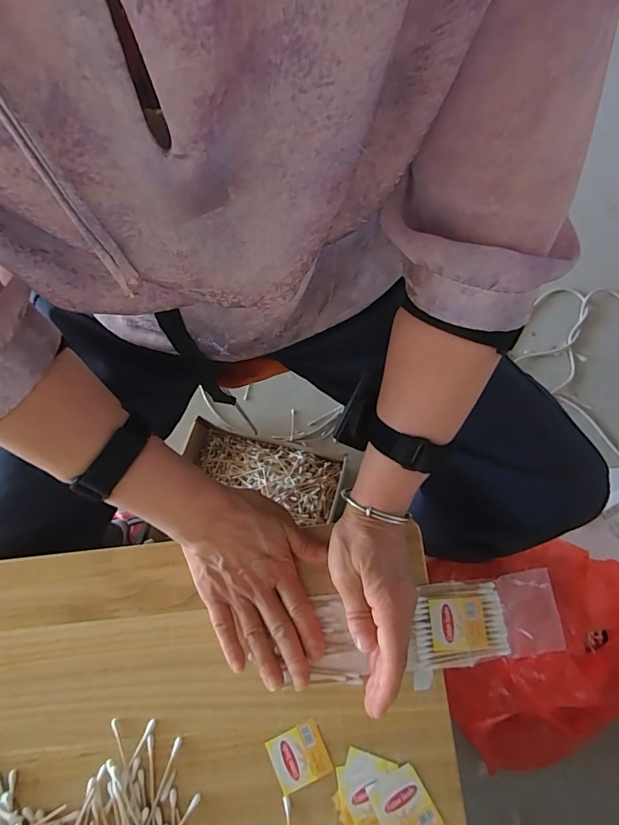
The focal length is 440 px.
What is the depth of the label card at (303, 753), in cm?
35.7
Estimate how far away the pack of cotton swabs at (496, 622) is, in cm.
37.4
